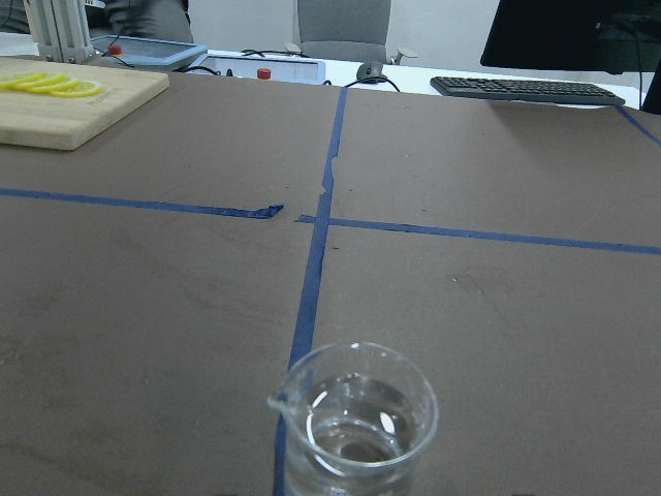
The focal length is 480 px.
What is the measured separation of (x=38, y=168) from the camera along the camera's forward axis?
0.406 metres

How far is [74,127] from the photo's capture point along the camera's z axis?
1.463ft

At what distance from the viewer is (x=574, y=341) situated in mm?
275

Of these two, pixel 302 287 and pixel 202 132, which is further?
pixel 202 132

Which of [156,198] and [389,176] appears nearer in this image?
[156,198]

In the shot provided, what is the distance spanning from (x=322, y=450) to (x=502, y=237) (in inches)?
9.31

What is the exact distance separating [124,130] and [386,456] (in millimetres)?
430

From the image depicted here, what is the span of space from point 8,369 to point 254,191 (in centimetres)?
22.4

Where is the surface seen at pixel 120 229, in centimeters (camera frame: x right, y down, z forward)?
(-14.9, -1.2, 33.6)

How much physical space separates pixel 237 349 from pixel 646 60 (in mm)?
877

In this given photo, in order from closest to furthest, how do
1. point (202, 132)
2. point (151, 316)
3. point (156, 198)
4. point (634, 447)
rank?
point (634, 447) → point (151, 316) → point (156, 198) → point (202, 132)

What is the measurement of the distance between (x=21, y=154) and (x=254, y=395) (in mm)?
350

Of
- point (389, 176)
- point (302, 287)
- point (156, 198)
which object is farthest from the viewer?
point (389, 176)

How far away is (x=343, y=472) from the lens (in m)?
0.187

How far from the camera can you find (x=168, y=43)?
1.200 metres

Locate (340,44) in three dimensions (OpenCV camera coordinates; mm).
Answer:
(40, -946, 2244)

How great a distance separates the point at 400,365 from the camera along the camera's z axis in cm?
24.9

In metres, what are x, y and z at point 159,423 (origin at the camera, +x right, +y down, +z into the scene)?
(-0.075, 0.077, 0.209)

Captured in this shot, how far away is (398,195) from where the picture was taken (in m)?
0.417

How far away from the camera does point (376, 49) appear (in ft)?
7.456

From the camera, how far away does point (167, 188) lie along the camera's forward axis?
39.4 centimetres

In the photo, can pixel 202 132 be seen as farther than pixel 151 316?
Yes

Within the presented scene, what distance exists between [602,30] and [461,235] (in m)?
0.597
